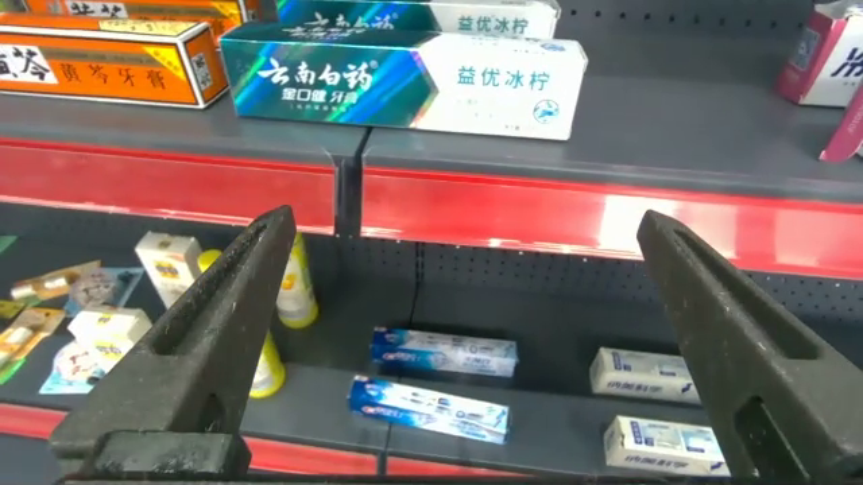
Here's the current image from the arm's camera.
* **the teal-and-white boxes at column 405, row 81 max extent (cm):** 21.3
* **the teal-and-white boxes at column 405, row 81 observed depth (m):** 0.260
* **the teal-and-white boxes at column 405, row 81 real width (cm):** 5.8
